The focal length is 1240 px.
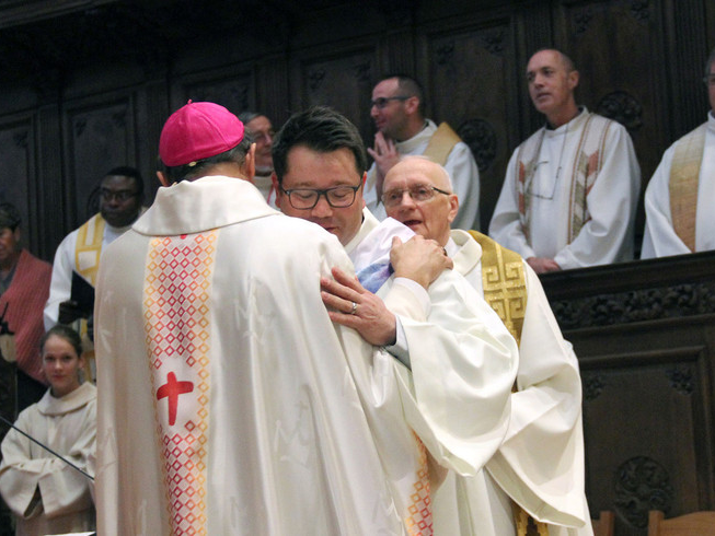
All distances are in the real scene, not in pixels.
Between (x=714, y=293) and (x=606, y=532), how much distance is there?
124 cm

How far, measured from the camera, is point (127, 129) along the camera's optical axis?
10.1m

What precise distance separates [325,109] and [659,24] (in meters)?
5.18

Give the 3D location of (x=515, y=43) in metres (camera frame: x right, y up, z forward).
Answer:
(1.11, 1.58, 8.72)

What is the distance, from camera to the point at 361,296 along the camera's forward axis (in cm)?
308

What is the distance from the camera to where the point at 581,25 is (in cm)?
852

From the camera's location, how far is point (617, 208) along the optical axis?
7399 millimetres

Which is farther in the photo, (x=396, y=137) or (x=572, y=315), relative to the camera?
(x=396, y=137)

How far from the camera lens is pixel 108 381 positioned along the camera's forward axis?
3203 mm

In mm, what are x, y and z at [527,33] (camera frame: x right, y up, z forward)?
(1186, 1641, 8660)

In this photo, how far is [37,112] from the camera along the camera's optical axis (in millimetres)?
10386

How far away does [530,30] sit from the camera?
8.65 meters

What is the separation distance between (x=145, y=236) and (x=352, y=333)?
61 centimetres

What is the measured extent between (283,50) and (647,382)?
15.2ft

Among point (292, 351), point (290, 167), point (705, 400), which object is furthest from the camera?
point (705, 400)

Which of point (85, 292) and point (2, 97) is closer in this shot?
point (85, 292)

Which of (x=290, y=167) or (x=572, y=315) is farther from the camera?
(x=572, y=315)

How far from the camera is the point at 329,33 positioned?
30.9 feet

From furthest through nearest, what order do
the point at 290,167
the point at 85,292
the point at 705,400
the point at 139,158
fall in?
1. the point at 139,158
2. the point at 85,292
3. the point at 705,400
4. the point at 290,167

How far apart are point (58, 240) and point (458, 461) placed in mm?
7450

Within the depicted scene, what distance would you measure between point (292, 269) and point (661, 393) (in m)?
3.36

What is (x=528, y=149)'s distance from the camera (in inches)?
317

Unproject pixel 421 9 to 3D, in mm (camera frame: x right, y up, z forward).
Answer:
(467, 1903, 9118)
